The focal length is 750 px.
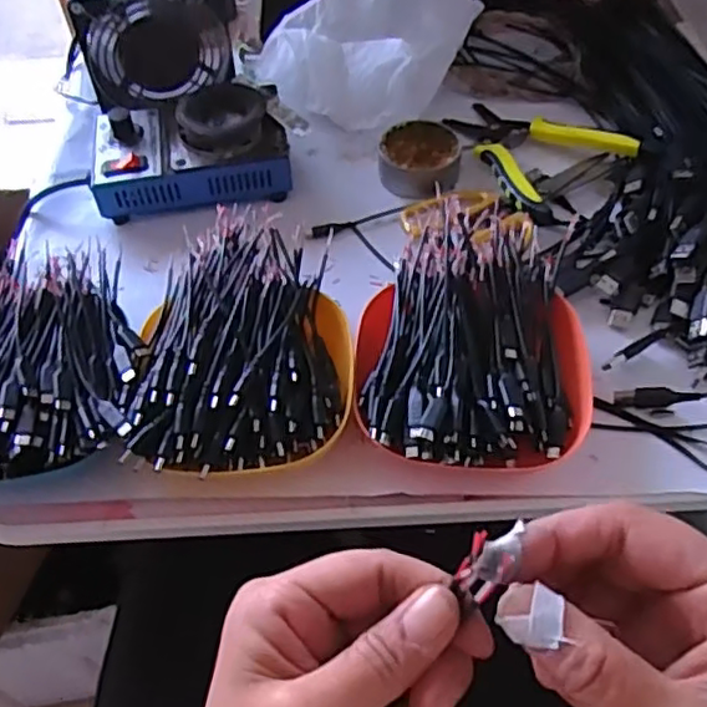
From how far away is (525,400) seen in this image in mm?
434

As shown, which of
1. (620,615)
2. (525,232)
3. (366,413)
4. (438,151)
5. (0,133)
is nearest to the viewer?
(620,615)

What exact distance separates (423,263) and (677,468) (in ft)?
0.630

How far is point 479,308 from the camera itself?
45.8 centimetres

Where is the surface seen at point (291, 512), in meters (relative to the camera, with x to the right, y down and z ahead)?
(-0.036, 0.092, 0.434)

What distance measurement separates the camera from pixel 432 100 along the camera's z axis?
0.645 m

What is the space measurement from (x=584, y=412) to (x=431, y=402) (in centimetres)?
8.9

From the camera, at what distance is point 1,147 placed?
1.489 meters

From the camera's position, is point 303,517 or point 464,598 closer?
point 464,598

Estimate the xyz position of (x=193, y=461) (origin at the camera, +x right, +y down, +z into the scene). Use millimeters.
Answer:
(-89, 60, 412)

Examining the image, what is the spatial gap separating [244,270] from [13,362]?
0.150 meters

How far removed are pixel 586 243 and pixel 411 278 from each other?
0.470 ft

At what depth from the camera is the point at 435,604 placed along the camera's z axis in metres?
0.234

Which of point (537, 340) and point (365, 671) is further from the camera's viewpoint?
point (537, 340)

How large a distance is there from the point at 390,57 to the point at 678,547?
477 mm

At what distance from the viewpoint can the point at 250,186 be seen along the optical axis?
1.890 ft

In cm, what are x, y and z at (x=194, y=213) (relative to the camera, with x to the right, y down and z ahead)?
(-12.6, -11.1, 59.8)

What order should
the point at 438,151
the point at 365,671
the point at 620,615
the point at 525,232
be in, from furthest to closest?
the point at 438,151 > the point at 525,232 > the point at 620,615 > the point at 365,671

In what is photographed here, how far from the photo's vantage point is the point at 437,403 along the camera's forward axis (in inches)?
16.48

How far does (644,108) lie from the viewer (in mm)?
612

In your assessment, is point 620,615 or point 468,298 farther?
point 468,298

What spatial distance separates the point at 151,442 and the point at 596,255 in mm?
322

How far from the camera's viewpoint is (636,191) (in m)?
0.548
